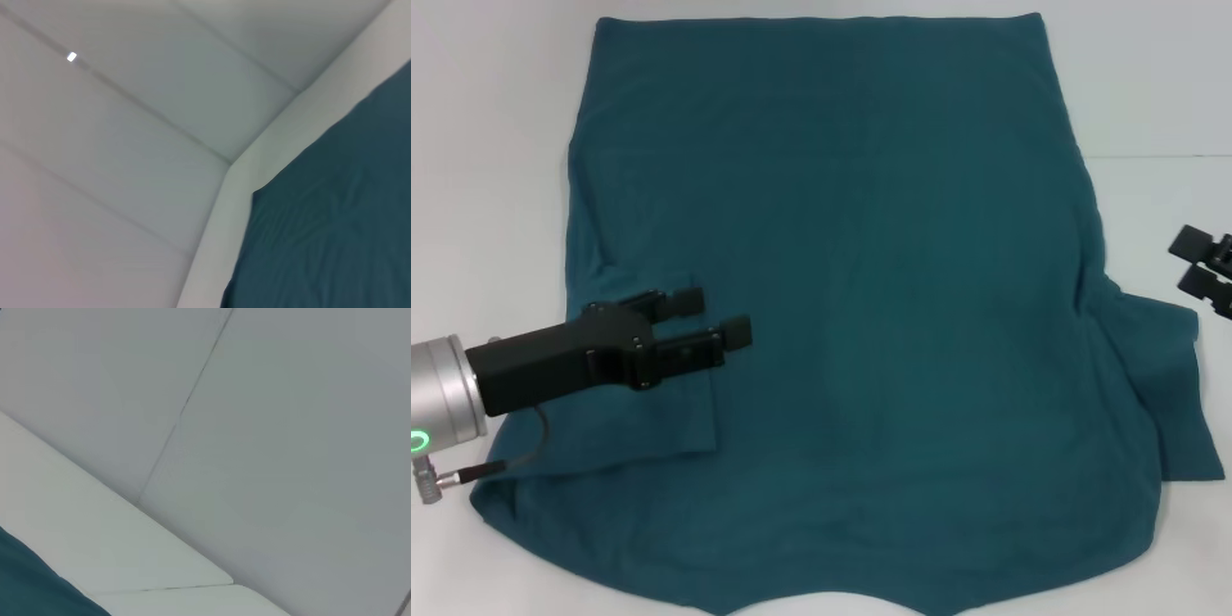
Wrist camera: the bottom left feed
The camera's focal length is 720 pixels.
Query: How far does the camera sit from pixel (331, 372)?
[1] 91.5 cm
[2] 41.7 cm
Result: 1
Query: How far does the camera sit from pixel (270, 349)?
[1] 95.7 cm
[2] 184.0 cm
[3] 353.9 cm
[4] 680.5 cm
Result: 1
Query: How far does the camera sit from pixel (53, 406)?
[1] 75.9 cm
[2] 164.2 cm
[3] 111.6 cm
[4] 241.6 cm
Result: 3
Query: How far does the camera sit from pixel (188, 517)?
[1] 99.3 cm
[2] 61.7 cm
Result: 1
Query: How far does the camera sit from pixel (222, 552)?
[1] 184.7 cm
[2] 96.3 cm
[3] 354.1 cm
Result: 2
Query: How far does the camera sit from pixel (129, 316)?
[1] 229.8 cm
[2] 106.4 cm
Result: 2
